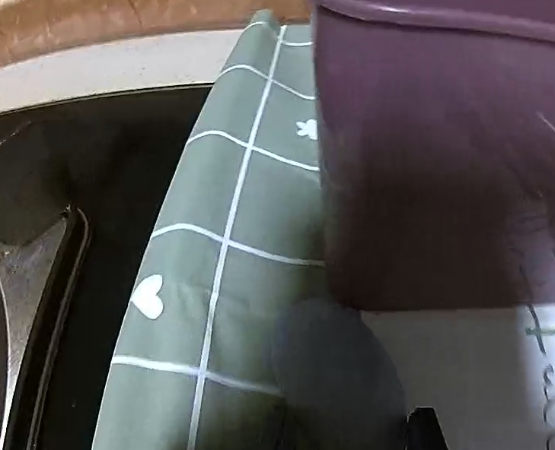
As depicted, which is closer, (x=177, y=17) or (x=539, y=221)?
(x=539, y=221)

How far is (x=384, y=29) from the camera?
0.07 metres

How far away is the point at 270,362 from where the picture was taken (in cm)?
14.0

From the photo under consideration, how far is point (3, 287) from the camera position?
6.37 inches

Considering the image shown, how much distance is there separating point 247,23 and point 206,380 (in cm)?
22.7

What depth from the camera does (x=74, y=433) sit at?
129 millimetres

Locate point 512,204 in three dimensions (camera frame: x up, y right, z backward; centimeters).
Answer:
(0.6, 5.8, -10.6)

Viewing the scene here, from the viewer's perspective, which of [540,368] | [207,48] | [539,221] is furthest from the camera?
[207,48]

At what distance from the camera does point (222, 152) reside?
18.6 cm

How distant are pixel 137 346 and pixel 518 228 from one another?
0.11 meters

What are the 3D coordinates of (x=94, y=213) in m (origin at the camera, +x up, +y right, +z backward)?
(0.007, -0.076, -0.185)

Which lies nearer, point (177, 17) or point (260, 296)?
point (260, 296)

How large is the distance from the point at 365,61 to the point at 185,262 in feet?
0.31

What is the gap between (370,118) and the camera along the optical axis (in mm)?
91

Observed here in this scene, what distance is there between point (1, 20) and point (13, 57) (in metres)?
0.03

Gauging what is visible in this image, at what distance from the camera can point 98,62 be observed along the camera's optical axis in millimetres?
277

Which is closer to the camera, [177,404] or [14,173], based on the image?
[177,404]

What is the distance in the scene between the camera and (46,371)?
14.1 cm

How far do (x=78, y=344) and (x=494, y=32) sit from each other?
151mm

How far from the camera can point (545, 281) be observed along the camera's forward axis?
0.436 ft

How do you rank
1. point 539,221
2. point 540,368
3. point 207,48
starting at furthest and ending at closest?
point 207,48, point 540,368, point 539,221

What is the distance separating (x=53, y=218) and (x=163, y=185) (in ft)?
0.15

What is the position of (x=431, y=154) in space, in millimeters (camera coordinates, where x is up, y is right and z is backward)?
(16, 33, -97)
